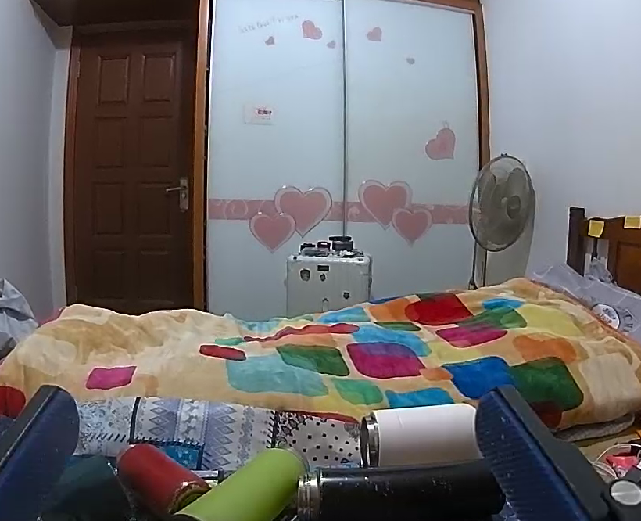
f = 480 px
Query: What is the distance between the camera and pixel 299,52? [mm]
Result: 2303 mm
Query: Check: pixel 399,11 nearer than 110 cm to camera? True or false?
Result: false
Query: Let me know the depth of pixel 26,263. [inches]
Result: 91.2 in
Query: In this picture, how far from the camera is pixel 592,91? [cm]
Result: 162.7 cm
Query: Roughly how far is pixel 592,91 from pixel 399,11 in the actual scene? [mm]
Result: 1197 mm
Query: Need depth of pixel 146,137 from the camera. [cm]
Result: 276.7 cm
